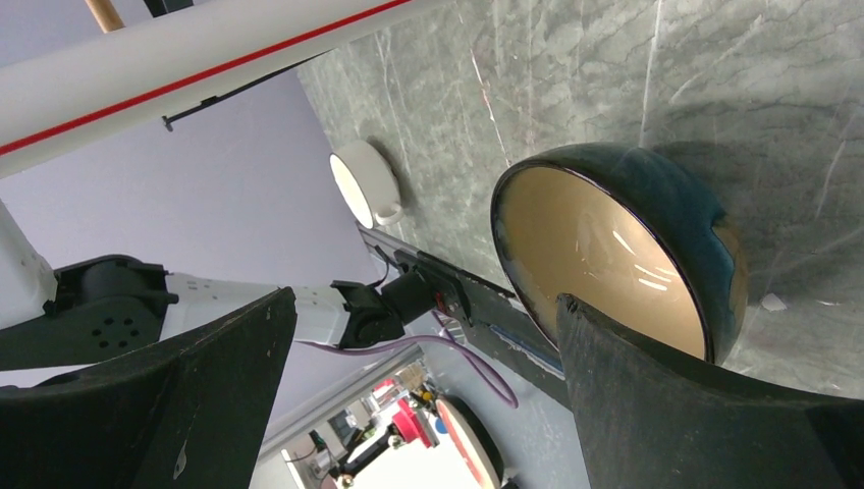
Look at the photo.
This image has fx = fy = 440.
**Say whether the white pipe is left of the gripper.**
yes

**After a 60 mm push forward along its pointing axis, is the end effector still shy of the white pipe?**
no

